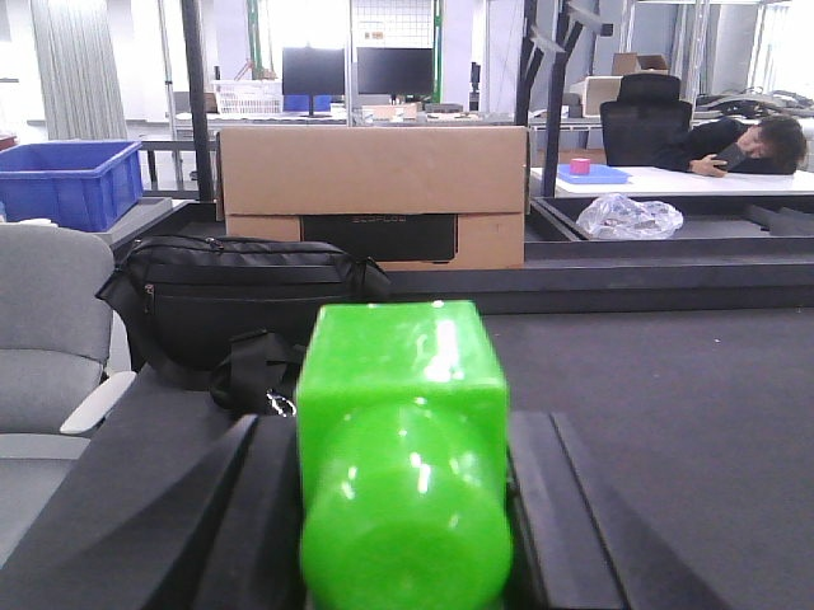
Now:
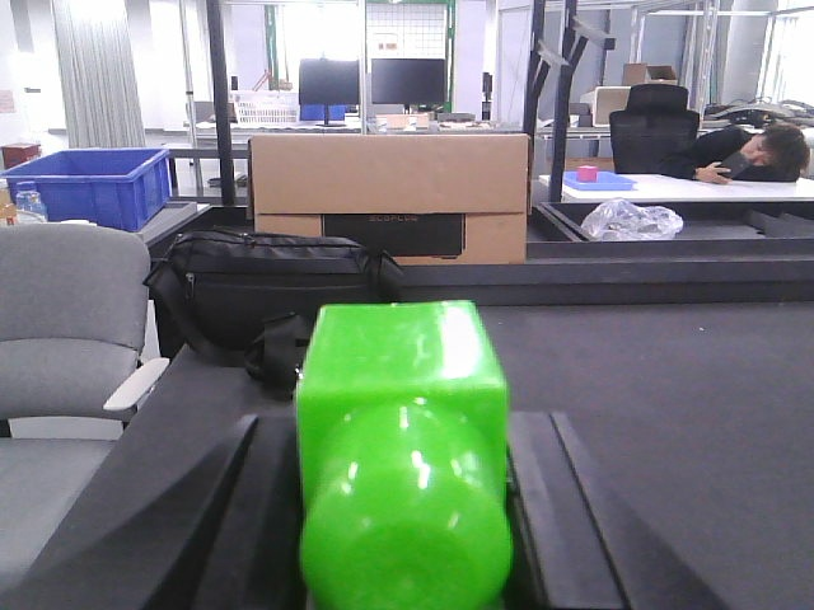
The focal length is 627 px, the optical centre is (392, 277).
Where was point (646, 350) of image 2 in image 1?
[658, 365]
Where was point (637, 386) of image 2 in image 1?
[652, 410]
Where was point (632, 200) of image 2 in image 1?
[628, 194]
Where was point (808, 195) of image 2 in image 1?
[806, 188]
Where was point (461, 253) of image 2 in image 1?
[453, 257]
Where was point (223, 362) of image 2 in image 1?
[188, 384]
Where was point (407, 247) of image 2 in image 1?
[394, 251]
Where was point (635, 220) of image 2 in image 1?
[633, 216]
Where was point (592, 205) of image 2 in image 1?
[587, 200]
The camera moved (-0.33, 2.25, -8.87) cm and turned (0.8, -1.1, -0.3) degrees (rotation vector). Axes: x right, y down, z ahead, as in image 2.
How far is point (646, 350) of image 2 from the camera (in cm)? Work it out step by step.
Same point in image 1: (658, 365)
Lens distortion: small
Without the rotation = (658, 365) rotated by (-0.8, 1.1, 0.3) degrees = (672, 376)
Disparity in x = 672 - 646 = 26 px
Pixels from centre = 672 - 392 = 280 px
Depth = (focal length * move right - pixels from centre * move ahead) / disparity = (627 * (-0.33) - 280 * (-8.87)) / 26 = (-206.91 - (-2483.6)) / 26 = 2276.69 / 26 = 87.6 cm
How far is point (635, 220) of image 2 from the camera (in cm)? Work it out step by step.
Same point in image 1: (633, 216)
Lens distortion: small
Without the rotation = (633, 216) rotated by (-0.8, 1.1, 0.3) degrees = (647, 226)
Disparity in x = 647 - 635 = 12 px
Pixels from centre = 647 - 392 = 255 px
Depth = (focal length * move right - pixels from centre * move ahead) / disparity = (627 * (-0.33) - 255 * (-8.87)) / 12 = (-206.91 - (-2261.85)) / 12 = 2054.94 / 12 = 171.2 cm
